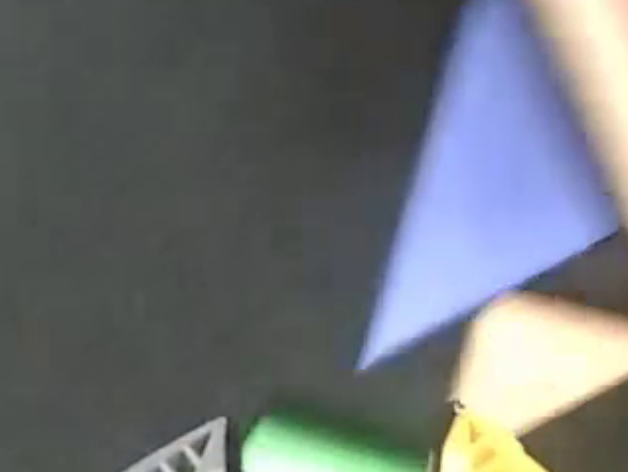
How far away does the spot at pixel x=257, y=415 sit from the point where this was shot?
Around 17.9 cm.

How far away does the spot at pixel x=56, y=413 sit from the point where this was shot?
Around 18.3 cm.

How far into the scene is the spot at pixel x=316, y=287, counting from the camera?
Around 17.3 cm.

